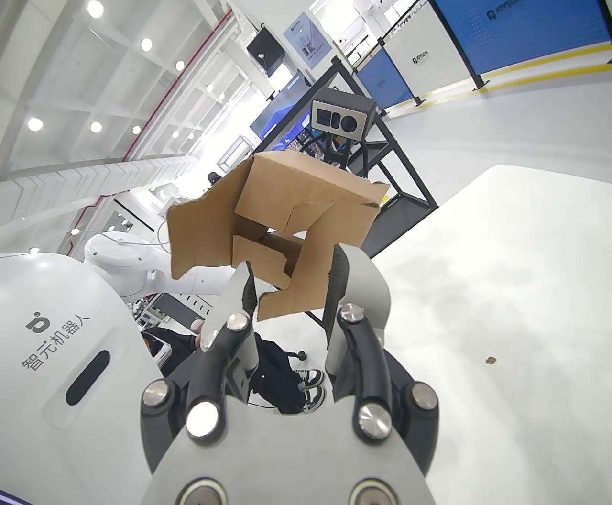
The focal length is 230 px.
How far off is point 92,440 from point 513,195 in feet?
2.677

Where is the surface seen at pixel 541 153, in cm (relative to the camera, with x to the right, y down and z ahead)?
(153.3, -61.2, 133.3)

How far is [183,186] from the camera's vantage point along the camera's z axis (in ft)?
18.068

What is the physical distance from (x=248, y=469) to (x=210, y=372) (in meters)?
0.028

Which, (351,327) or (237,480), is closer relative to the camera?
(237,480)

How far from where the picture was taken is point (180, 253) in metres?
0.160

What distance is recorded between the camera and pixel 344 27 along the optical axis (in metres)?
4.273

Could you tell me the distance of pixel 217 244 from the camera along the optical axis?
0.184 meters

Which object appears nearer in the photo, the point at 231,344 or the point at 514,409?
the point at 231,344

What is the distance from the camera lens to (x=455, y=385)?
33.6 centimetres

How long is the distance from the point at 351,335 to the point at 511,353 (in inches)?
15.16

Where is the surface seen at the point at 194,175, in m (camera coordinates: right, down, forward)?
(-2.589, -1.826, 5.650)

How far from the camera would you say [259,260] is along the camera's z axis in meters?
0.197

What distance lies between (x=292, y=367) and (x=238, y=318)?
1445 millimetres

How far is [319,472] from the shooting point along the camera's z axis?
0.048 m

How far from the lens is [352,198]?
0.536 feet

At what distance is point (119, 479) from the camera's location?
9.91 inches

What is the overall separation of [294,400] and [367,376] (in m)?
1.124

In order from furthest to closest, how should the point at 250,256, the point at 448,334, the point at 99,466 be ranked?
1. the point at 448,334
2. the point at 99,466
3. the point at 250,256

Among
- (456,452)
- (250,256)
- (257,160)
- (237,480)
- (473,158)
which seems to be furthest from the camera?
(473,158)

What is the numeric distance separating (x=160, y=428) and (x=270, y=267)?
0.141 metres

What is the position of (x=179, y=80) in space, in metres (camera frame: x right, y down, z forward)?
(-2.360, -3.341, 4.352)

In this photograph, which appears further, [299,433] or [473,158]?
[473,158]
